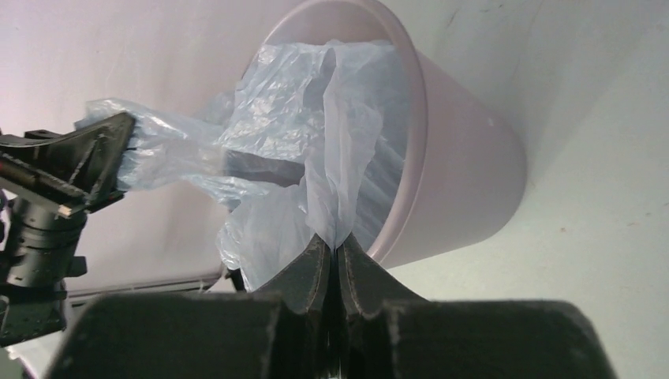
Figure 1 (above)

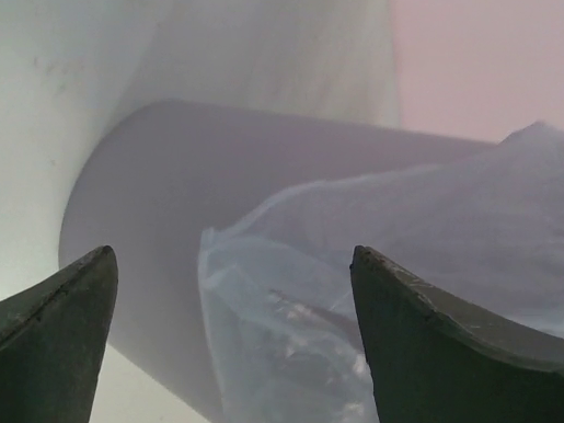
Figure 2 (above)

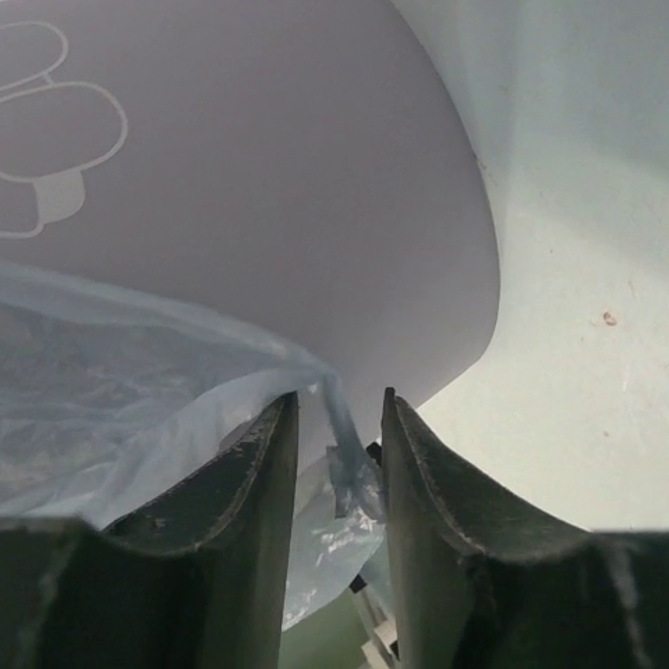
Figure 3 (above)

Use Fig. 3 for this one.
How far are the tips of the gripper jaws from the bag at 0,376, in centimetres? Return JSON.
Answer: {"answer_cm": 7.5}
